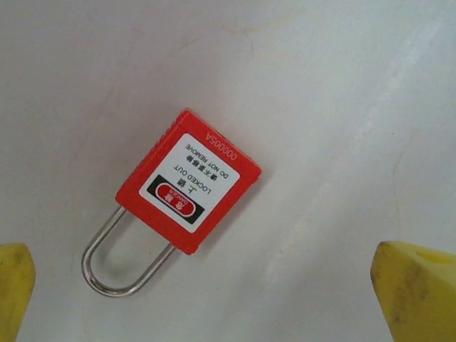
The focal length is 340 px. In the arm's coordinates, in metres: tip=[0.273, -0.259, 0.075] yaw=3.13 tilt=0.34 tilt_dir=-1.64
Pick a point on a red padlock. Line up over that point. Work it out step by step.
Red padlock: at (189, 179)
Spot straight below the gripper: (199, 214)
Offset right in the picture ≈ -0.004 m
Offset up in the picture ≈ 0.014 m
Picture right, in the arm's axes = (cos(yaw), sin(yaw)) = (cos(3.13), sin(3.13)) = (-1.000, 0.012)
Picture up, in the arm's axes = (-sin(yaw), cos(yaw)) = (-0.012, -1.000)
Move = offset right × picture right + offset up × picture up = -0.004 × (-1.000, 0.012) + 0.014 × (-0.012, -1.000) = (0.004, -0.014) m
Goal = tip + move = (0.273, -0.259) + (0.004, -0.014) = (0.277, -0.273) m
Distance to move = √(0.004² + (-0.014)²) = 0.015 m
Lined up already (within 0.02 m)? 0.015 < 0.02, so yes
